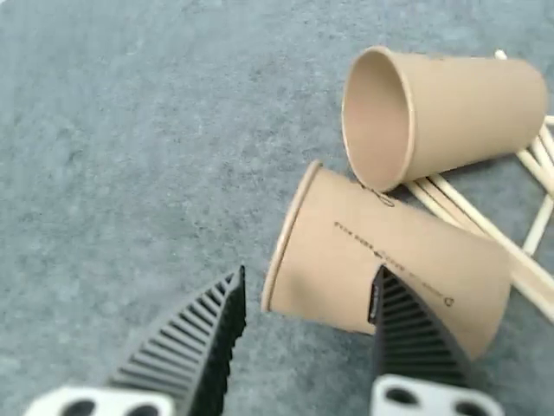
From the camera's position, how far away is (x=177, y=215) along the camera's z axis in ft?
0.75

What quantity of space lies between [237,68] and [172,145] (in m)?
0.08

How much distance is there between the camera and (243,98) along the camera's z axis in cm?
27.3

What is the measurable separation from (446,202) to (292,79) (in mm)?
138

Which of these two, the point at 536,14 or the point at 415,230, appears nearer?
the point at 415,230

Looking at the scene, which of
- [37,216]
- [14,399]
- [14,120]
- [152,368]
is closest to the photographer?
[152,368]

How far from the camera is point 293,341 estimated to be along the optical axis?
18.8 centimetres

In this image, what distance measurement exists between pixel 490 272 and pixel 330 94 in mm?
167

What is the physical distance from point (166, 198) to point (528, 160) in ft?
0.69

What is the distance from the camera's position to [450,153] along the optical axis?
0.619 feet

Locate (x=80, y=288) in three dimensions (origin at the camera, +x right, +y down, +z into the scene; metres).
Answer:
(-0.104, 0.042, 0.210)

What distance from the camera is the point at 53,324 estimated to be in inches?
7.91

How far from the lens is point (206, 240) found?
0.22 meters

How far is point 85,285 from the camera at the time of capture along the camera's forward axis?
211 millimetres

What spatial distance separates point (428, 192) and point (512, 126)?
51 millimetres

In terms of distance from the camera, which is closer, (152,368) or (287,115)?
(152,368)

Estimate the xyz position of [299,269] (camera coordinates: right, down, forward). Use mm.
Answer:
(9, 22, 146)

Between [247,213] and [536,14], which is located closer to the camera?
[247,213]

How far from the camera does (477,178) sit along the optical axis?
22.7 cm

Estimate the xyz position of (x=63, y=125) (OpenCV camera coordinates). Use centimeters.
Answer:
(-14.6, -5.9, 27.1)

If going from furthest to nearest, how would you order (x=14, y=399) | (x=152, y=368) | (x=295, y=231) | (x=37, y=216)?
(x=37, y=216), (x=14, y=399), (x=295, y=231), (x=152, y=368)

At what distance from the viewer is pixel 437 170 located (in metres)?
0.20
